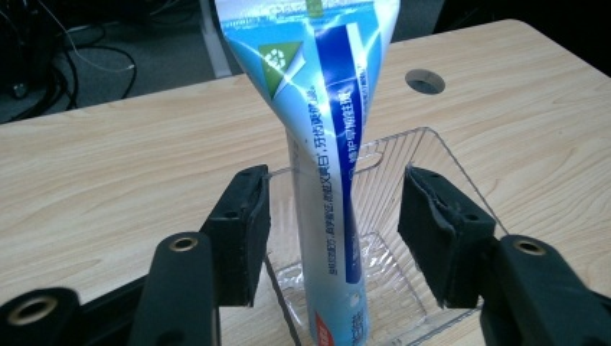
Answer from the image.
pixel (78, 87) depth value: 125.1 centimetres
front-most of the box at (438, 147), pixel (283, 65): pixel (283, 65)
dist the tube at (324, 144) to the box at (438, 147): 9.3 centimetres
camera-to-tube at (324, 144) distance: 10.3 centimetres
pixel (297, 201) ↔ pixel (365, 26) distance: 6.4 centimetres
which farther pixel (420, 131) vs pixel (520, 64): pixel (520, 64)
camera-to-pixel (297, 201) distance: 11.8 centimetres
